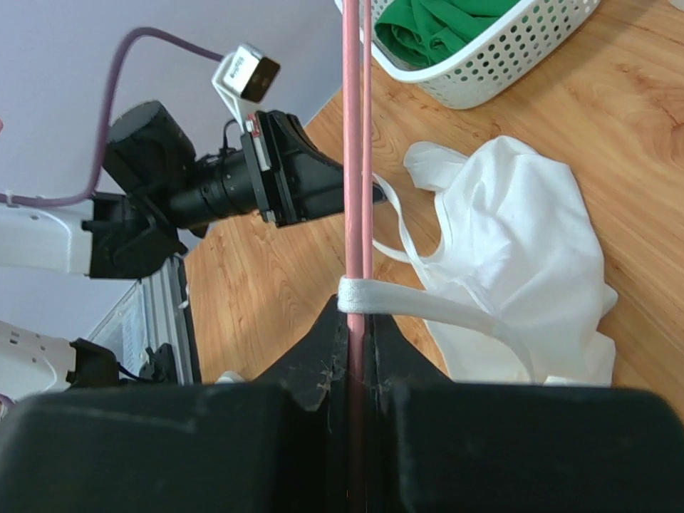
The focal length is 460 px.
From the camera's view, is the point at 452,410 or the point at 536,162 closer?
the point at 452,410

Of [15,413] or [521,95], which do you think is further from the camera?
[521,95]

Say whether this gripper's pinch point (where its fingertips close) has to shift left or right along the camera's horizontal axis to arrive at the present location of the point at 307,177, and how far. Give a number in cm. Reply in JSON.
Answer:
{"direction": "left", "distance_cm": 3.6}

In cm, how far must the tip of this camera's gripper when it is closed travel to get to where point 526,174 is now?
27.5

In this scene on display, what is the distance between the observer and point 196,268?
2.428 feet

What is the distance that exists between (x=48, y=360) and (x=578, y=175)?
1.798ft

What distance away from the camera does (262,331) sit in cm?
56.3

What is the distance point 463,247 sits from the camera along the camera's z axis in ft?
1.238

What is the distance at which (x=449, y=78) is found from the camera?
0.427 metres

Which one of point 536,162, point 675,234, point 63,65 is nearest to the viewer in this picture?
point 675,234

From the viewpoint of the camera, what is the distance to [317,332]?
111mm

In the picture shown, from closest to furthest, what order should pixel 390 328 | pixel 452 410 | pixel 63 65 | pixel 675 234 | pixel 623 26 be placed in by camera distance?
pixel 452 410, pixel 390 328, pixel 675 234, pixel 623 26, pixel 63 65

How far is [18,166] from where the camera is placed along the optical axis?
678 millimetres

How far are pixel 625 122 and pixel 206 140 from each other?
23.16 inches

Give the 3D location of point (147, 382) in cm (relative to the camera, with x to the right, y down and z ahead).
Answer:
(-26.0, 16.9, 62.6)

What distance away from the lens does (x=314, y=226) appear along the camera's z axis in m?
0.584

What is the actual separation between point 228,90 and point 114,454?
0.409 meters

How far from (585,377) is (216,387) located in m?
0.289

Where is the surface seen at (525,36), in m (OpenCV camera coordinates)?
(0.167, -0.199, 0.406)

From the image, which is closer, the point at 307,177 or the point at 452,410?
the point at 452,410

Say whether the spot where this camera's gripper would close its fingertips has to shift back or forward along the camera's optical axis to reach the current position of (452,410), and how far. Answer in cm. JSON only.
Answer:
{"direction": "back", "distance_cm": 11.7}

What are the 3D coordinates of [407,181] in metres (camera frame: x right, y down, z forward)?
(0.073, -0.083, 0.505)

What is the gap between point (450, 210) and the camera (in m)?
0.408

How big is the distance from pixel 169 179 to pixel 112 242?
3.03 inches

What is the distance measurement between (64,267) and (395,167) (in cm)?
34.6

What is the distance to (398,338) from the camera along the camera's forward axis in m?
0.106

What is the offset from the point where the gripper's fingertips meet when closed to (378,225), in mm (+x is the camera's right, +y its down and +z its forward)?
(35, -51, 356)
